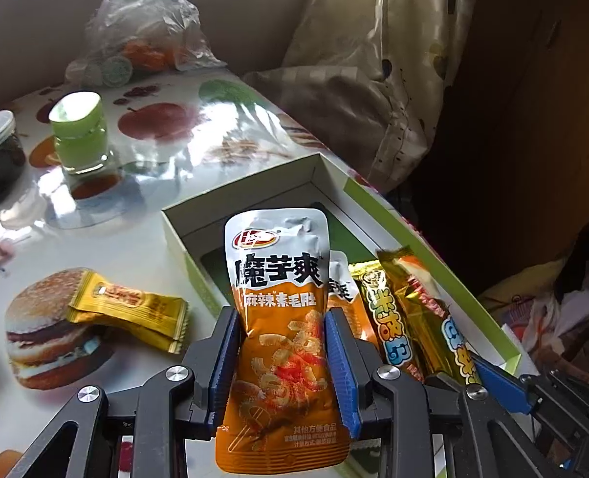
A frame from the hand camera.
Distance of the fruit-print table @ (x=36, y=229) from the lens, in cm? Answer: Approx. 18.2 cm.
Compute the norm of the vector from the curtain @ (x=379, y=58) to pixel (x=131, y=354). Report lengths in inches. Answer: Approx. 23.9 in.
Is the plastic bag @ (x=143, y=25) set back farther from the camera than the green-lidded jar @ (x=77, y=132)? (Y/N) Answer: Y.
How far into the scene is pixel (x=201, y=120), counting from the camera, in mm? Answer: Approx. 313 mm.
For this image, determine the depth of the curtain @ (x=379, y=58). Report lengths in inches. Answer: Approx. 19.6 in.
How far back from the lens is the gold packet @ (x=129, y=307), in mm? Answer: Approx. 153 mm.
